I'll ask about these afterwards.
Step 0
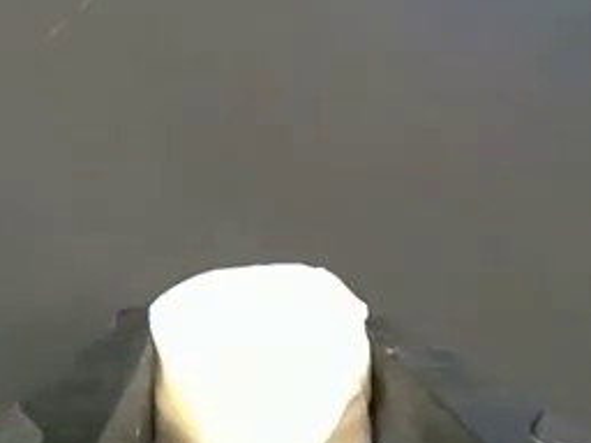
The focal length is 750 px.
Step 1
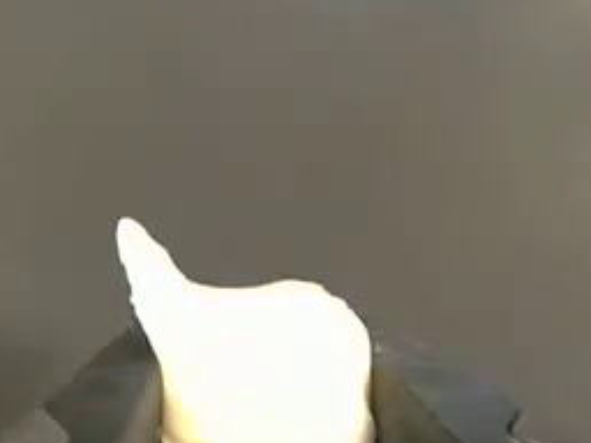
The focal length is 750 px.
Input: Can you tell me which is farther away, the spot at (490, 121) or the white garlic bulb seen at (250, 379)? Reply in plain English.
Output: Of the spot at (490, 121) and the white garlic bulb seen at (250, 379), the more distant from the viewpoint is the spot at (490, 121).
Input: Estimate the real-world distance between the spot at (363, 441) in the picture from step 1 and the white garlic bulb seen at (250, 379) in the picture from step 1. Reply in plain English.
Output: The distance of the spot at (363, 441) in the picture from step 1 from the white garlic bulb seen at (250, 379) in the picture from step 1 is about 16 mm.
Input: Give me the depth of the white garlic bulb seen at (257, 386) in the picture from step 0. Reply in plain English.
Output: The z-distance from the camera to the white garlic bulb seen at (257, 386) in the picture from step 0 is 93 mm.
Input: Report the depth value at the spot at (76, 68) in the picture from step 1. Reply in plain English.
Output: The spot at (76, 68) in the picture from step 1 is at a depth of 201 mm.
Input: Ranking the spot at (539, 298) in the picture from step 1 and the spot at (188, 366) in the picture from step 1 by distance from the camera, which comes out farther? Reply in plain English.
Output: Comparing the spot at (539, 298) in the picture from step 1 with the spot at (188, 366) in the picture from step 1, the object at greater depth is the spot at (539, 298) in the picture from step 1.
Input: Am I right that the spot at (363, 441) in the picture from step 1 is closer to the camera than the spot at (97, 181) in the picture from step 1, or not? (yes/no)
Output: yes
